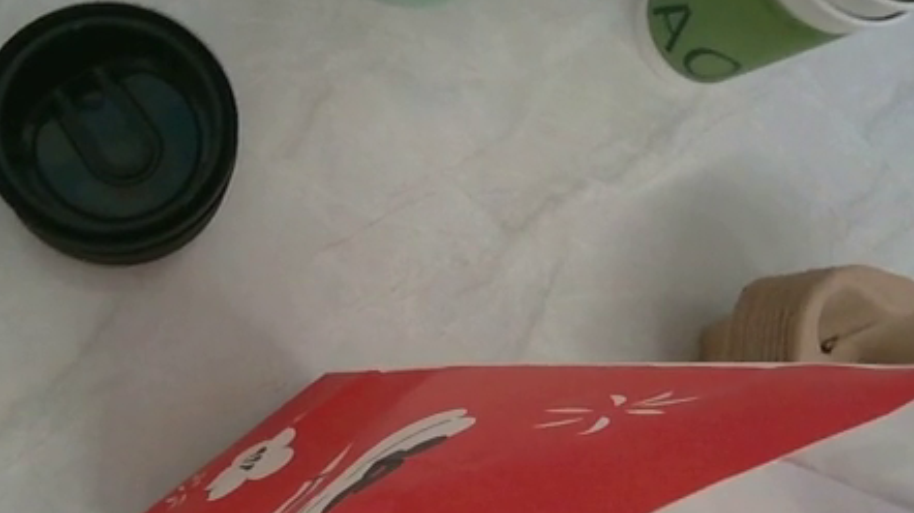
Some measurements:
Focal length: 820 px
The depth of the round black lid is 30.1 cm.
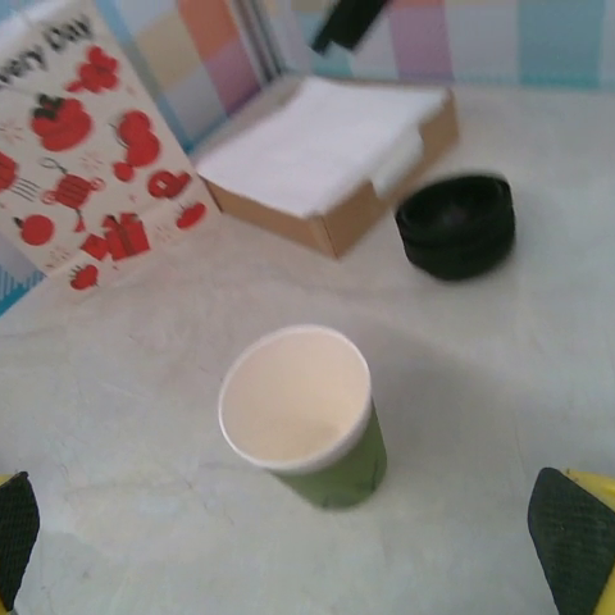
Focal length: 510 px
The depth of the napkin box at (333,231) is 47.1 cm.
